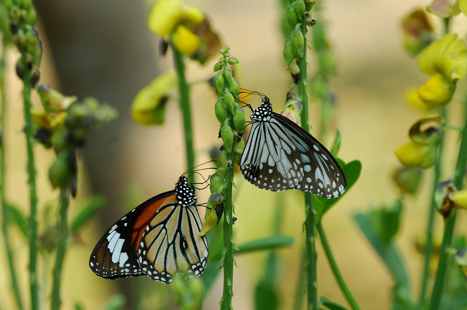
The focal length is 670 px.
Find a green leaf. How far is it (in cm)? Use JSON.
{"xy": [384, 250], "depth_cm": 32.0}
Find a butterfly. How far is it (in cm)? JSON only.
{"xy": [154, 239], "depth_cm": 23.9}
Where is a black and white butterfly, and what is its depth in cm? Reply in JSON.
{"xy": [287, 156], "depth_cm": 21.9}
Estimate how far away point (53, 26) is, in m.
0.43
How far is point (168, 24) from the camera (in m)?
0.29
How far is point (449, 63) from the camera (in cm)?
23.1
